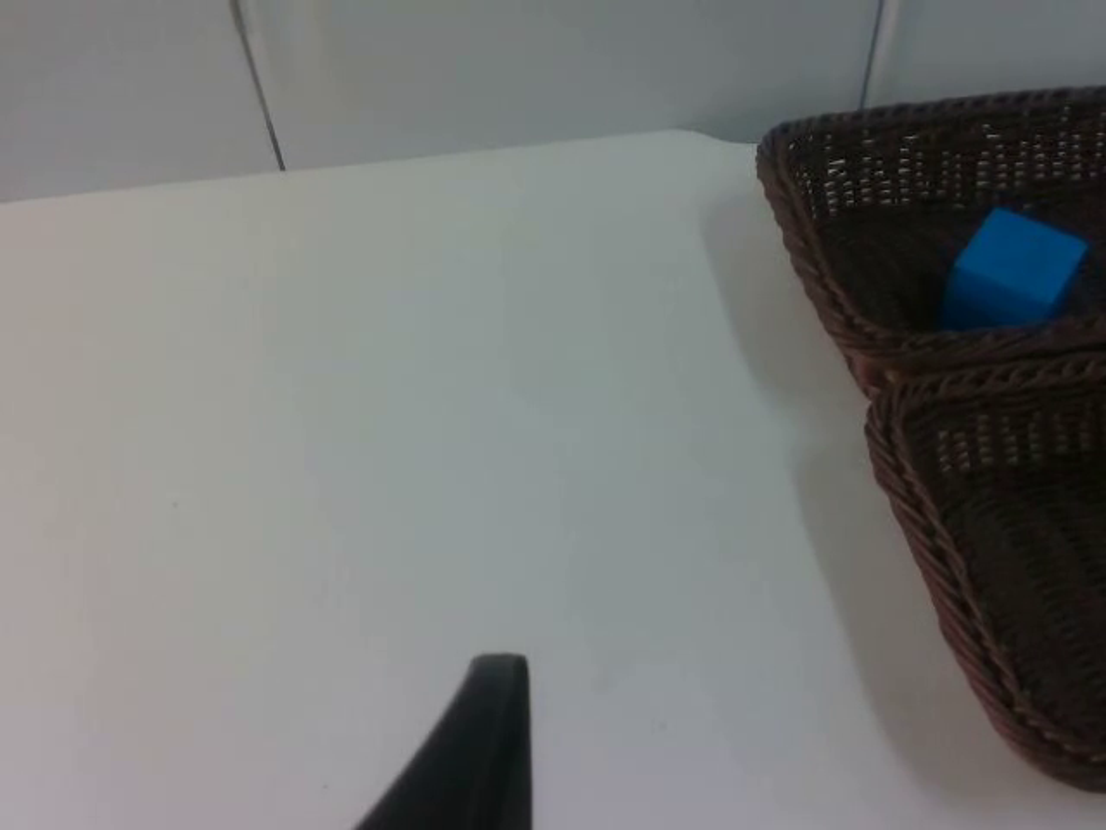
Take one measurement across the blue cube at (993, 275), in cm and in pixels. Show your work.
Real size ≈ 5.3 cm
Edges: (955, 260), (1062, 303)
Apparent size = √((1062 - 955)² + (303 - 260)²) = 115 px
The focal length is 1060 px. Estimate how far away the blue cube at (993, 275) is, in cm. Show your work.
Depth = focal length · real size / apparent size = 1060 · 5.3 / 115 = 48.9 cm
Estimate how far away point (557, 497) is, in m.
0.520
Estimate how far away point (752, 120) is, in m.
0.731
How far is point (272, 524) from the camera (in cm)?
51.5
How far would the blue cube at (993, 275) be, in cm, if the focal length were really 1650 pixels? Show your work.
Depth = focal length · real size / apparent size = 1650 · 5.3 / 115 = 76.0 cm
